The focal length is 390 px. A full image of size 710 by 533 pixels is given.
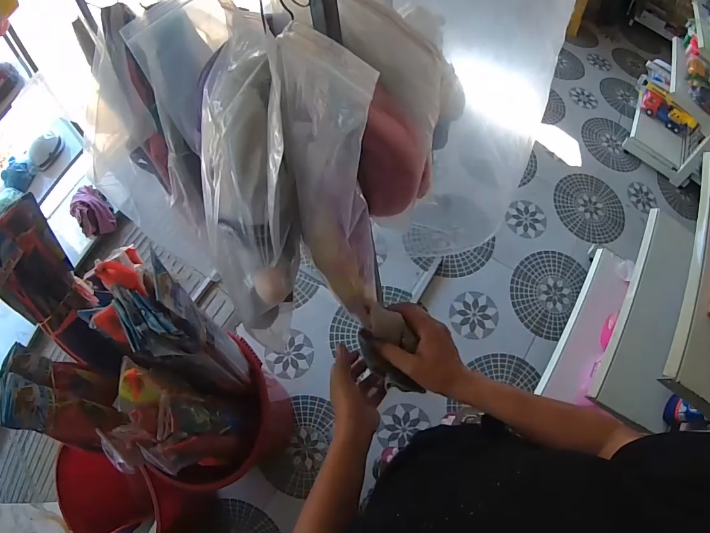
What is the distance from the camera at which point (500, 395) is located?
0.40 m

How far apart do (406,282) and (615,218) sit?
3.422ft

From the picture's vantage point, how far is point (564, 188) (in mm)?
1602

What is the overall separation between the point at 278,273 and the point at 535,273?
51.37 inches

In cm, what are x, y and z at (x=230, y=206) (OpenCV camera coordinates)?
(-13.1, -6.1, 39.3)

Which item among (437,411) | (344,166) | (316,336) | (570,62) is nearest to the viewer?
(344,166)

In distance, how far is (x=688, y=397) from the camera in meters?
0.51

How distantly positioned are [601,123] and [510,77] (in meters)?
1.30

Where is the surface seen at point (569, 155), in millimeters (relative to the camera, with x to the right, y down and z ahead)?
(1040, -546, 1654)

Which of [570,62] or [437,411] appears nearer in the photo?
[437,411]

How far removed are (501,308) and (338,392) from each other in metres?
1.09

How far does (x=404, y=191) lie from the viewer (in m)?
0.54

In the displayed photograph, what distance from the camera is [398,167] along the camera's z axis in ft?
1.60

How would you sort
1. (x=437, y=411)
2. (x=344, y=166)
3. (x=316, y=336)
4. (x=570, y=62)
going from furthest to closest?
(x=570, y=62), (x=316, y=336), (x=437, y=411), (x=344, y=166)

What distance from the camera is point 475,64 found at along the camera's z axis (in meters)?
0.96

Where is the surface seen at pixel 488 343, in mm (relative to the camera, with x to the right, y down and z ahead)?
(477, 283, 1343)

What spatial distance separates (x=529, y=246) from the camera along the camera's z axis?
1.49 m

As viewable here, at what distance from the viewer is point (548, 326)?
4.420 feet

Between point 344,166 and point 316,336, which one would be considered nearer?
point 344,166

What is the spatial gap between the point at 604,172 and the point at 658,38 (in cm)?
186.4

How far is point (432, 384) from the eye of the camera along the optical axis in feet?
1.44

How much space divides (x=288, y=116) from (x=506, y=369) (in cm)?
125.8
